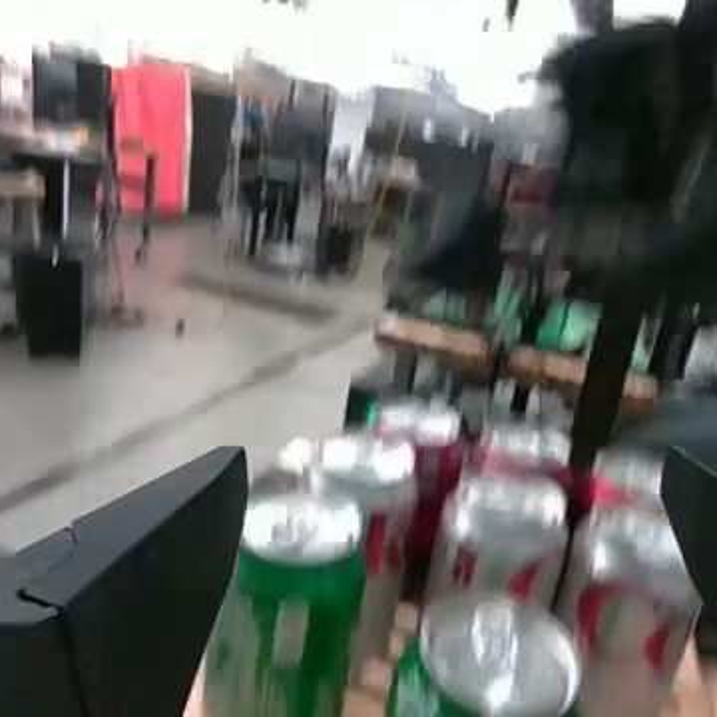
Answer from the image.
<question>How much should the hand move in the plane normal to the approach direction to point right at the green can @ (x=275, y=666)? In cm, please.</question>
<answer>To line the gripper up with the green can @ (x=275, y=666) in its own frame, it should move 6.1 cm to the left and 14.5 cm down.</answer>
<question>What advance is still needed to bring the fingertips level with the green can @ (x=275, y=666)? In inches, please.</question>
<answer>Still 4.1 in.</answer>
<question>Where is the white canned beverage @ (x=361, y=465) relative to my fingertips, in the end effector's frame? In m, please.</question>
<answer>The TCP reaches the white canned beverage @ (x=361, y=465) after a tool-frame translation of 0.032 m to the left, 0.108 m down and 0.200 m forward.</answer>
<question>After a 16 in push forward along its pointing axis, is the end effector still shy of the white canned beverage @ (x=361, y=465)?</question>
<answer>no</answer>
